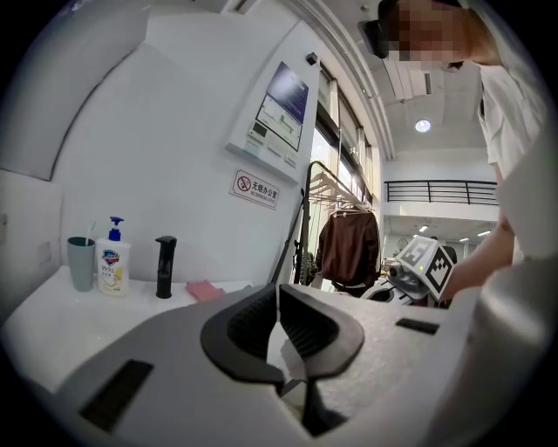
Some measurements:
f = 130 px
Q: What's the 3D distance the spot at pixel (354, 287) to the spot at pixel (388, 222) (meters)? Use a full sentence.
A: Measured in 3D, the distance from the spot at pixel (354, 287) to the spot at pixel (388, 222) is 4.53 m.
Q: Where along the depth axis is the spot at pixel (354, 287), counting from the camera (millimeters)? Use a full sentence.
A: The spot at pixel (354, 287) lies at roughly 1018 mm from the camera.
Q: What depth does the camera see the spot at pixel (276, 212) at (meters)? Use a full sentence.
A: Looking through the camera, the spot at pixel (276, 212) is about 0.69 m away.
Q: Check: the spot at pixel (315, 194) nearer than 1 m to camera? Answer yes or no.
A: yes
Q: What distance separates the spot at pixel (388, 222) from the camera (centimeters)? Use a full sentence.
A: Looking through the camera, the spot at pixel (388, 222) is about 397 cm away.
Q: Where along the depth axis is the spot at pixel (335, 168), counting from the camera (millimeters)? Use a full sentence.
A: Along the camera's viewing axis, the spot at pixel (335, 168) is 1684 mm out.
